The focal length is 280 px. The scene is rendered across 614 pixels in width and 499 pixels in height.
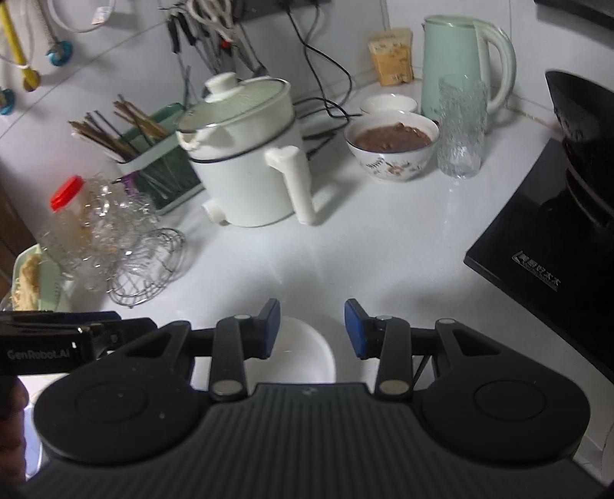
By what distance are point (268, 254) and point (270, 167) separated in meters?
0.115

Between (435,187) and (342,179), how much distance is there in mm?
152

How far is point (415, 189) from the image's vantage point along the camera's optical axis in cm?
41.2

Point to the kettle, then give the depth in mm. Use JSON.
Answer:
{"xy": [456, 65], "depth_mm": 387}

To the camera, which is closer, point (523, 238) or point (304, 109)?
point (523, 238)

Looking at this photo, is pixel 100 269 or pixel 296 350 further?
pixel 100 269

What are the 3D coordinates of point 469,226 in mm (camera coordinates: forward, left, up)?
(342, -213, 13)

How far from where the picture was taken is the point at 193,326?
32.6cm

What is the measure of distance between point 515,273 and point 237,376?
1.079 feet

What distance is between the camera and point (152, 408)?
43 millimetres

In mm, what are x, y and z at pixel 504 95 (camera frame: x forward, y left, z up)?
(373, -344, 249)

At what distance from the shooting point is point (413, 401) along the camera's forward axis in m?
0.051

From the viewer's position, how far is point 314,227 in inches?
15.75

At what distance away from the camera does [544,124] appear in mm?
482

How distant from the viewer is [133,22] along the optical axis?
13.92 inches

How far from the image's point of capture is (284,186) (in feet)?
1.277

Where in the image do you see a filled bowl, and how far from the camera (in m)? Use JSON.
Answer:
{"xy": [391, 144], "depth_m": 0.425}

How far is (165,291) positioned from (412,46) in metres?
0.882
